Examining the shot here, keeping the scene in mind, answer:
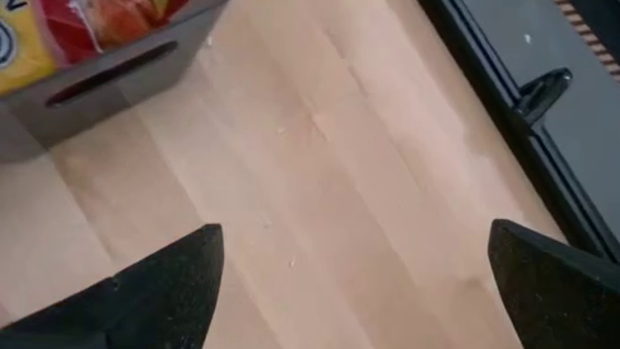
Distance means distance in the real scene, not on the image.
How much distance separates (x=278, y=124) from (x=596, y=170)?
1.97 metres

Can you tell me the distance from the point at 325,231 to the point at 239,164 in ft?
0.21

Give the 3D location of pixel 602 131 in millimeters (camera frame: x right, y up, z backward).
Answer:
(1344, 195, -1855)

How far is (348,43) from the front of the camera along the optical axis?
299 millimetres

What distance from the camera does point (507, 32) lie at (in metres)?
1.76

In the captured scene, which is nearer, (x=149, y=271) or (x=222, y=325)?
(x=149, y=271)

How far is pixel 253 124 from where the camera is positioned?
25.3 cm

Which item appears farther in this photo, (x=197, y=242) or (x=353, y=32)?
(x=353, y=32)

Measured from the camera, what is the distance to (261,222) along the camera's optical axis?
0.24 m

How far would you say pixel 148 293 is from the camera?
0.07m

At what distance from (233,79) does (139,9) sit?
71mm

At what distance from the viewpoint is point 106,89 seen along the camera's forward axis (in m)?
0.18

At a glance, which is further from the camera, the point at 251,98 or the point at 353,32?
the point at 353,32

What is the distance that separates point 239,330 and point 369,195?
0.380ft

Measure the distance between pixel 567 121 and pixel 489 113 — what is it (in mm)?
1740

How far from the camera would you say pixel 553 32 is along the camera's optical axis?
6.219 ft

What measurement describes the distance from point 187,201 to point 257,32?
0.12m

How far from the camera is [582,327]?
0.241ft

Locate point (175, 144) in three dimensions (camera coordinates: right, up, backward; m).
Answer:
(-0.075, 0.017, -0.231)

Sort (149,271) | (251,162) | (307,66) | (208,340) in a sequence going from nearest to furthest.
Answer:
(149,271), (208,340), (251,162), (307,66)

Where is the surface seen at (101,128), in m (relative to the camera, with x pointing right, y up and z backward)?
(-0.110, 0.024, -0.218)

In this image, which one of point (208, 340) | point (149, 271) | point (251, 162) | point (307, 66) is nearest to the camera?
point (149, 271)

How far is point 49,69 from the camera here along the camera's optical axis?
17.8cm
